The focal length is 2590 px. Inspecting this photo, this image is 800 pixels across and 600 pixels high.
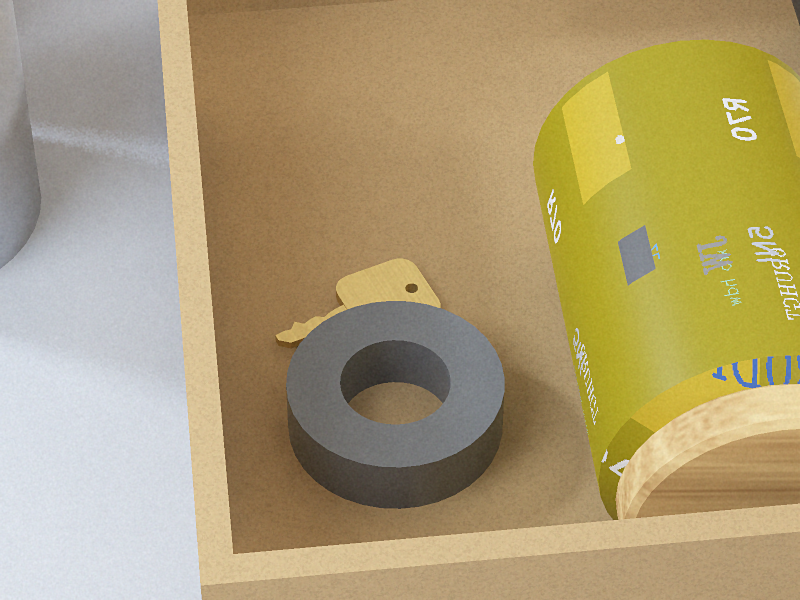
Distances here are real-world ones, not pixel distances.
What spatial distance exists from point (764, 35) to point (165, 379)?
0.245 metres

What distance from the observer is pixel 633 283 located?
0.698 meters

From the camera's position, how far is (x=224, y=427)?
76.2 centimetres

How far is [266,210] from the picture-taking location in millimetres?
822

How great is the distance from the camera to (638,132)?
72.8 cm

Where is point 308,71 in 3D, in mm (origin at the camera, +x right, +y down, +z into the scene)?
(-31, -76, 865)

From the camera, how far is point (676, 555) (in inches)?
25.52

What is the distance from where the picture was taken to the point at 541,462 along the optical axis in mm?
753

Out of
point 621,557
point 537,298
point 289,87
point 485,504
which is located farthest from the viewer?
point 289,87

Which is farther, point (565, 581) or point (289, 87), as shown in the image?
point (289, 87)

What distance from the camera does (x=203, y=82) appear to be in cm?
86.2

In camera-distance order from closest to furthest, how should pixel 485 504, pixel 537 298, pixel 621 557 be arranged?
pixel 621 557
pixel 485 504
pixel 537 298

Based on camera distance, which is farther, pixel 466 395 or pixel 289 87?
pixel 289 87

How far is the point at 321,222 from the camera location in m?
0.818

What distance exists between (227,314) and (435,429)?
0.294 ft

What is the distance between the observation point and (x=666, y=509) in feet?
2.218

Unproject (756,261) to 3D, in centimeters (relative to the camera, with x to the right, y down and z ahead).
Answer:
(9.5, -1.0, 68.9)

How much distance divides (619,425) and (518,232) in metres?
0.146

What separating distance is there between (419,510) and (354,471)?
0.024 metres

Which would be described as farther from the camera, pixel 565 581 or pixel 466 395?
pixel 466 395

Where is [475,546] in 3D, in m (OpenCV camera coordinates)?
(0.019, 0.061, 0.643)

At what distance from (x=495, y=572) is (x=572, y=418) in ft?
0.416

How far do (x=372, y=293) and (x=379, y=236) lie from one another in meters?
0.028
